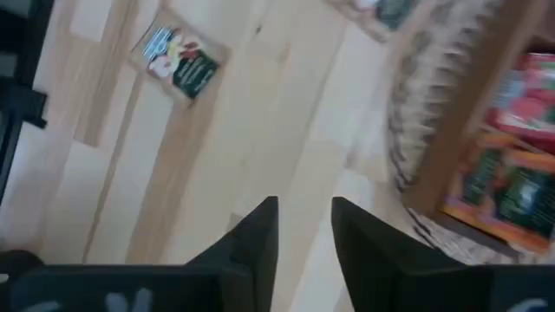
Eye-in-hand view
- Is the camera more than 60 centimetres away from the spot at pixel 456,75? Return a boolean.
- False
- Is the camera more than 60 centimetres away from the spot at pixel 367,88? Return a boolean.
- False
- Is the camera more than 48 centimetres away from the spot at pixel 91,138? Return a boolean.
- False
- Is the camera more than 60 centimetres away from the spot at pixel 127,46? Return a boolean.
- False
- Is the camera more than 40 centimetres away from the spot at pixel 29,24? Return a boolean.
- False
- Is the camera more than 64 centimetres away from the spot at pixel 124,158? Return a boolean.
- False
